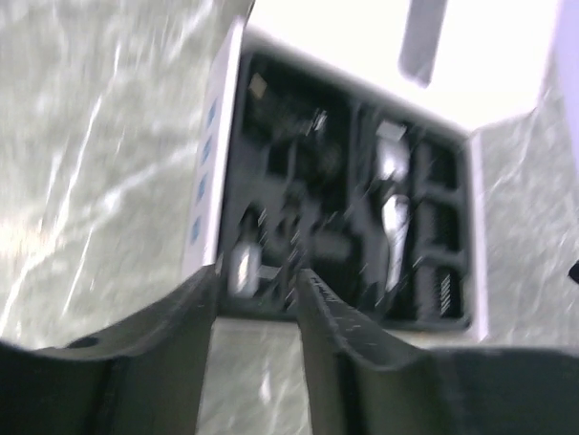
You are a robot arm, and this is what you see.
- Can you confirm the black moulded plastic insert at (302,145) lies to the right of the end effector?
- yes
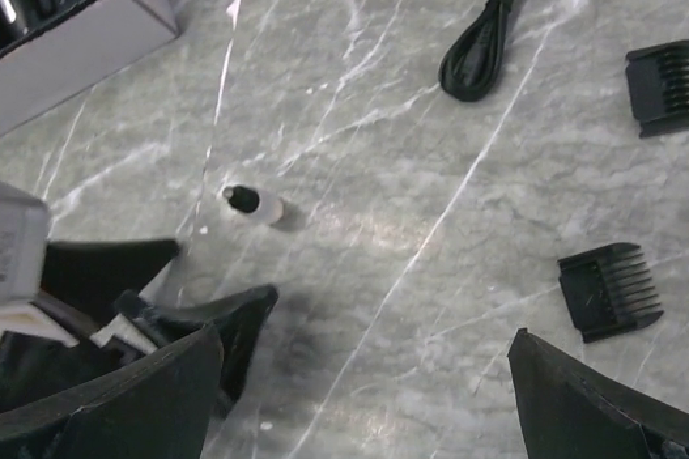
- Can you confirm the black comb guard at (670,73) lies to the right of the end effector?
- yes
